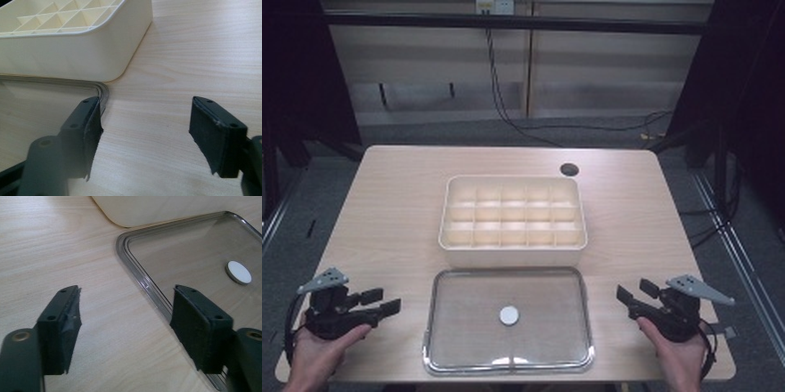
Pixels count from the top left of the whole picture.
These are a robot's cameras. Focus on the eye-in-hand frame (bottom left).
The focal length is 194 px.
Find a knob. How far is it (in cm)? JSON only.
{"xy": [239, 272], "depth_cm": 25.2}
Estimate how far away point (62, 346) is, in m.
0.07
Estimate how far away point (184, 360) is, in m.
0.16
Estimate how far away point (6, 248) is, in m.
0.16
